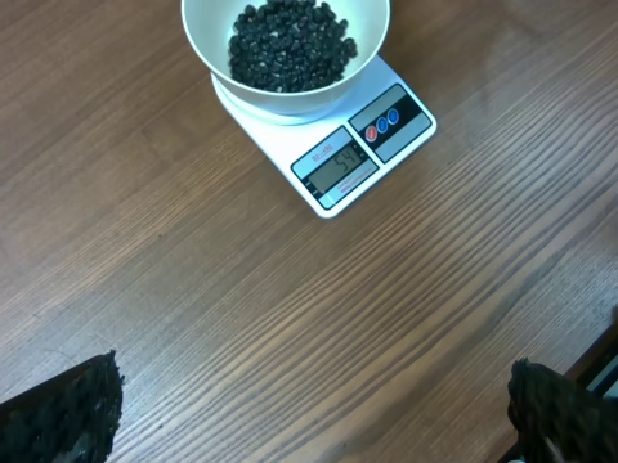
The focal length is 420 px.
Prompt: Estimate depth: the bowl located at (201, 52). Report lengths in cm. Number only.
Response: 33.5

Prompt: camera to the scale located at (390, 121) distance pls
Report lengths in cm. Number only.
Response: 40.3

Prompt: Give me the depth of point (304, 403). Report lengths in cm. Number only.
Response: 36.8

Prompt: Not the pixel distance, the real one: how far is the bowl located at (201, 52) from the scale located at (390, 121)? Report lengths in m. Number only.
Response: 0.182

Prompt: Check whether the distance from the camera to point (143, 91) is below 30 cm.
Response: No

